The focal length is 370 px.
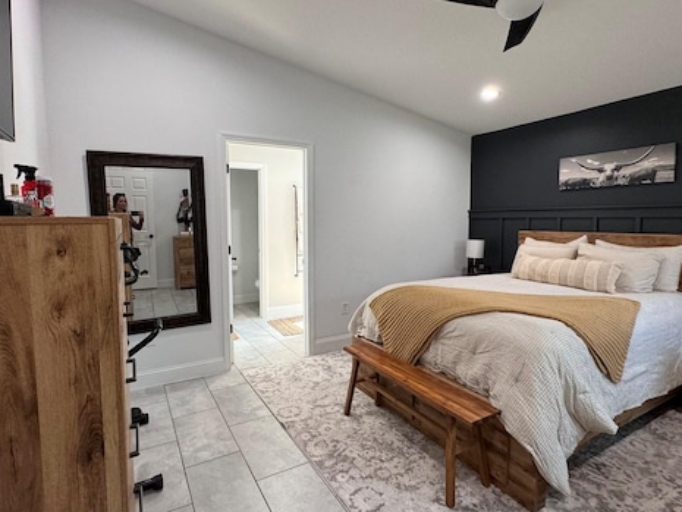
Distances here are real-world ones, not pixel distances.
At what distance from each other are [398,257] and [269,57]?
95.6 inches

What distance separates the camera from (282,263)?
17.4 feet

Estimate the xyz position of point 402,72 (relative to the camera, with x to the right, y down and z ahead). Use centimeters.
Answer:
(55, -165, 330)

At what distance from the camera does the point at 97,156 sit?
2788 mm

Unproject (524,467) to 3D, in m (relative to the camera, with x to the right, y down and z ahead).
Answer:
(0.86, 0.98, 1.77)

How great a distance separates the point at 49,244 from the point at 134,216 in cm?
225

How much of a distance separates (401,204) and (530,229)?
1461mm

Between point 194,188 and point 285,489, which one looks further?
point 194,188

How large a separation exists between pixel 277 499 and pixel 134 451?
0.88 m

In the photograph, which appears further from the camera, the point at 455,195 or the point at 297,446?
the point at 455,195

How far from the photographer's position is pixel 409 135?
13.8ft

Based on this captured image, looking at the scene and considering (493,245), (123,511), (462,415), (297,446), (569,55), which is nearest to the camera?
(123,511)

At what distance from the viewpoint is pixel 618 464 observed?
2.09m

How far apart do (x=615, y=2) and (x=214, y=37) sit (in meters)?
2.88

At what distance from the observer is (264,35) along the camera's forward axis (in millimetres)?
3013

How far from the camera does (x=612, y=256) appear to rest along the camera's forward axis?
303cm

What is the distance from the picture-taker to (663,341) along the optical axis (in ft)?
7.71

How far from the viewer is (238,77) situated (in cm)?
324

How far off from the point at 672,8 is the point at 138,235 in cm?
387

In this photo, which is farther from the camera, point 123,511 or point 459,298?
point 459,298

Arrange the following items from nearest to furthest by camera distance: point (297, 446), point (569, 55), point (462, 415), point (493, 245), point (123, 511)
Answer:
1. point (123, 511)
2. point (462, 415)
3. point (297, 446)
4. point (569, 55)
5. point (493, 245)

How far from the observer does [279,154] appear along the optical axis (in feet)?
16.5

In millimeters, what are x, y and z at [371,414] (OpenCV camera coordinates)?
(217, 1105, 2656)
